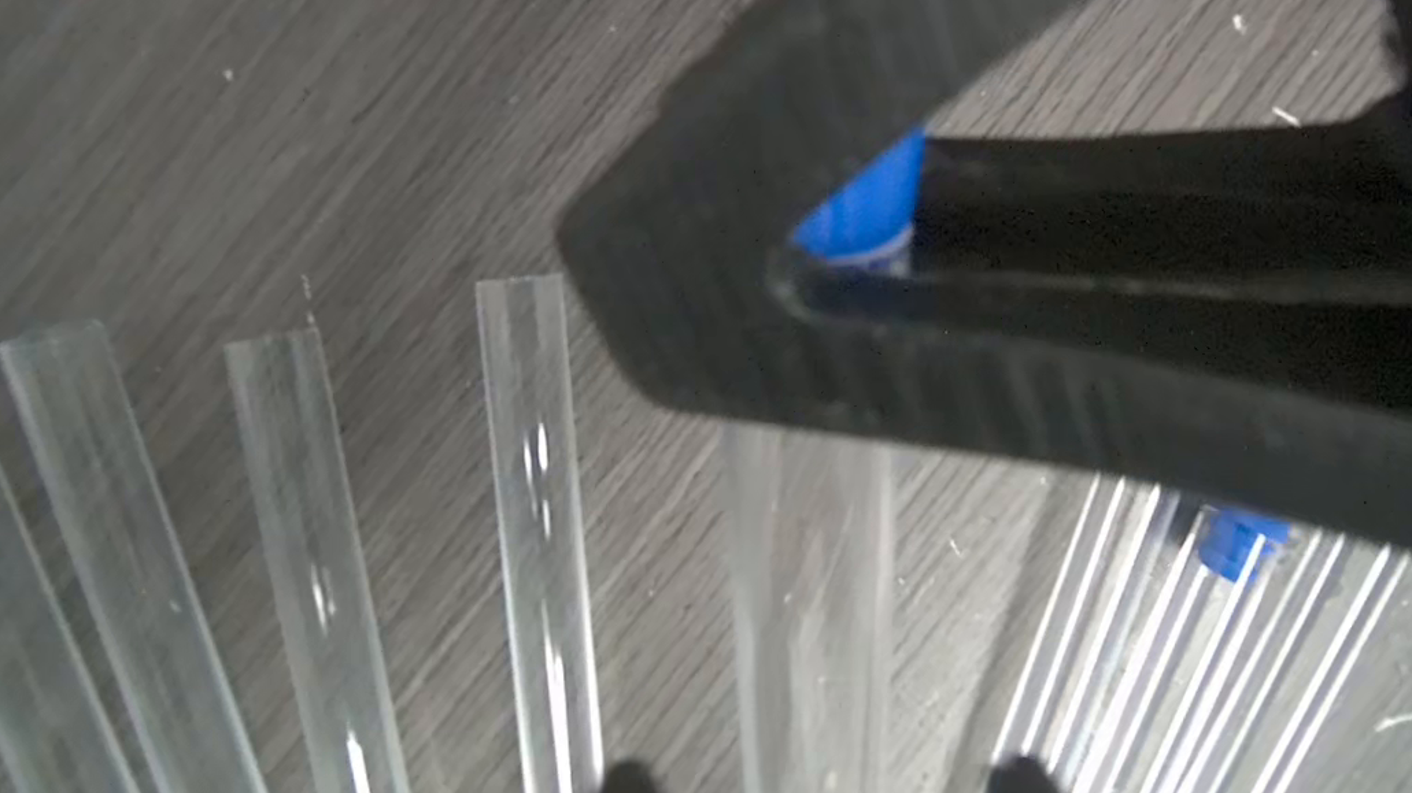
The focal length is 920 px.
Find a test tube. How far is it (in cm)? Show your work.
Location: (65, 378)
Opposite edges: (142, 750), (240, 714)
Span in the image = sqrt((240 - 142)^2 + (750 - 714)^2) = 104 px
Actual span ≈ 1.9 cm
Depth = focal length * actual span / span in the image = 920 * 1.9 / 104 = 16.8 cm
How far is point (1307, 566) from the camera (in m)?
0.188
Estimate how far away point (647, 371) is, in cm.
6.6
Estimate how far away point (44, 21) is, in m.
0.170
